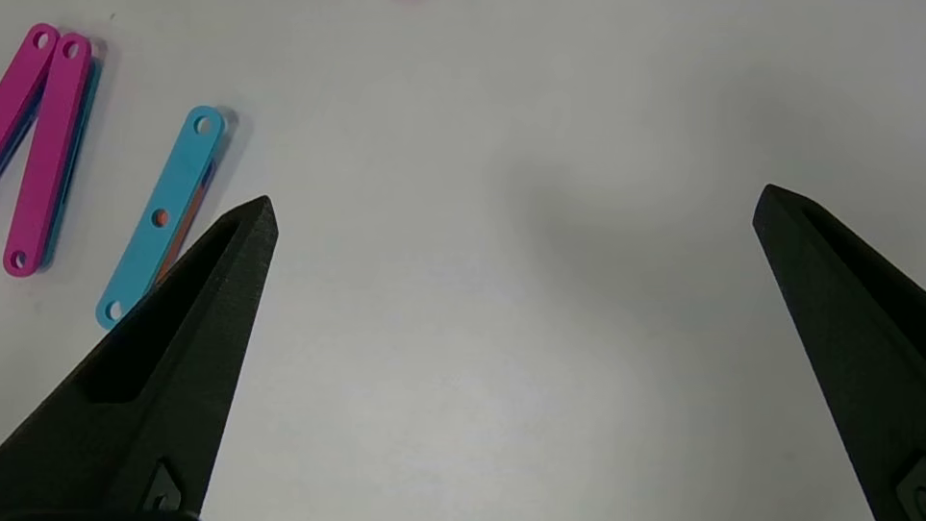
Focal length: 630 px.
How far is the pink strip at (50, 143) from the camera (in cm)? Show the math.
Real size ≈ 12.9 cm
Opposite edges: (19, 276), (77, 35)
Size in pixels = √((77 − 19)² + (276 − 35)²) = 248 px
Depth = focal length × real size ÷ size in pixels = 630 × 12.9 ÷ 248 = 32.8 cm
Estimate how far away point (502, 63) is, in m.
0.293
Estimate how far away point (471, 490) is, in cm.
27.1
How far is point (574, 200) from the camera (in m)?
0.279
